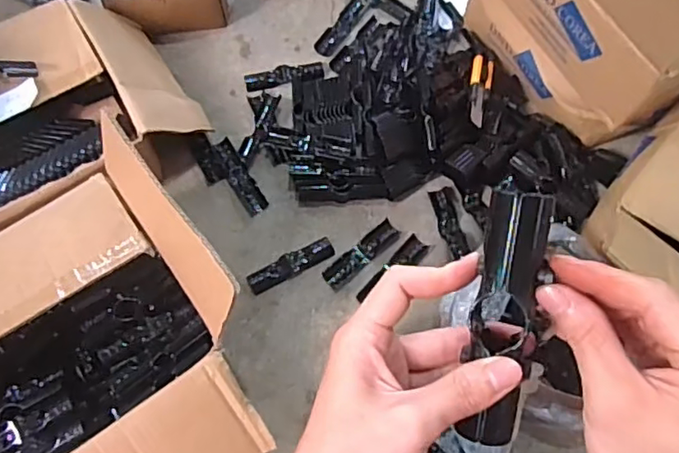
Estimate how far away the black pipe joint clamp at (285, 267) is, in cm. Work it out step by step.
Endpoints: (247, 287), (332, 244)
Actual span ≈ 13.6 cm
Span in the image = sqrt((332 - 247)^2 + (287 - 244)^2) = 95 px
Focal length ≈ 600 px
Depth = focal length * actual span / span in the image = 600 * 13.6 / 95 = 85.9 cm
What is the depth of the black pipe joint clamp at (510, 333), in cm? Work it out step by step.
Endpoints: (524, 191), (487, 446)
Actual span ≈ 13.5 cm
Span in the image = sqrt((524 - 487)^2 + (446 - 191)^2) = 258 px
Depth = focal length * actual span / span in the image = 600 * 13.5 / 258 = 31.4 cm
